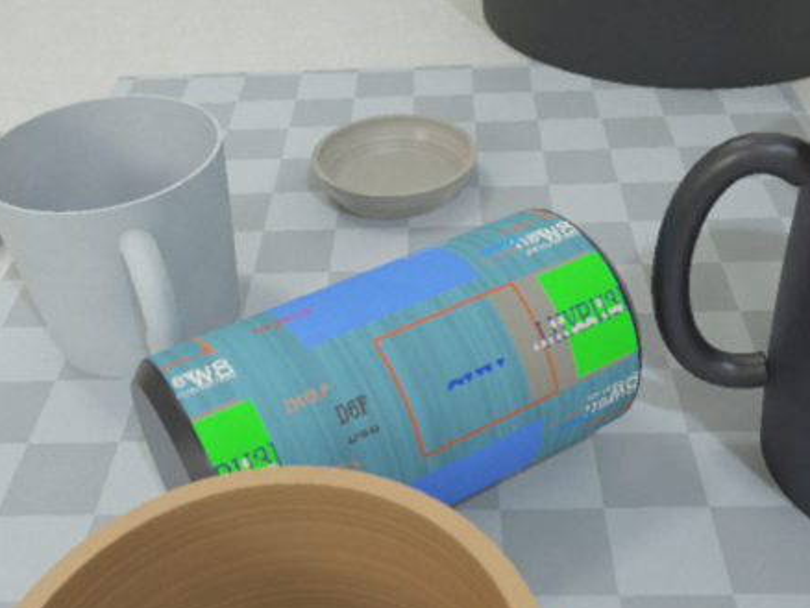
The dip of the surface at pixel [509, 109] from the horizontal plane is 0°.
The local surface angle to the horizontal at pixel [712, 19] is 84°.
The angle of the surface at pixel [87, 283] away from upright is 4°.
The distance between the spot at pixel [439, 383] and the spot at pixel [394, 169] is 20.2 cm.
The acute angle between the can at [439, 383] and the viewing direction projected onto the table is 61°.
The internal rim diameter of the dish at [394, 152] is 6.3 cm.
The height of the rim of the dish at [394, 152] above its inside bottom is 1.3 cm.
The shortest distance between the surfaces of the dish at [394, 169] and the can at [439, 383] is 7.8 cm.
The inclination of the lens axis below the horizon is 38°.
